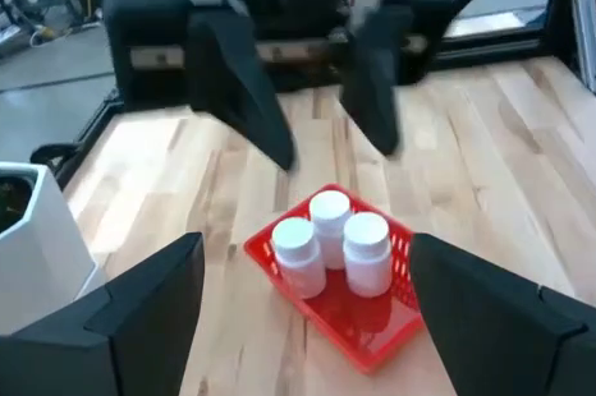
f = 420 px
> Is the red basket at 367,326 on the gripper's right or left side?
right
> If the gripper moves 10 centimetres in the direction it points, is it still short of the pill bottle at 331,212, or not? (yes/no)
yes
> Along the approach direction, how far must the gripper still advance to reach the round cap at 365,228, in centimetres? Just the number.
22.3
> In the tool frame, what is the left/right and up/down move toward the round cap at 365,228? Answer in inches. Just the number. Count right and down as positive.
(2.7, 4.2)
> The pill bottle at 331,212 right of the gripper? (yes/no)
yes
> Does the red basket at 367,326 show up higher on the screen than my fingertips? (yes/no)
no
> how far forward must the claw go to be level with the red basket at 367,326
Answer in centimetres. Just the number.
20.1
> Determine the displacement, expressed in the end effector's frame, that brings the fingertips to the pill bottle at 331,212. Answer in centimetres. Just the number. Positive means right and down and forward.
(4.4, 10.1, 24.5)
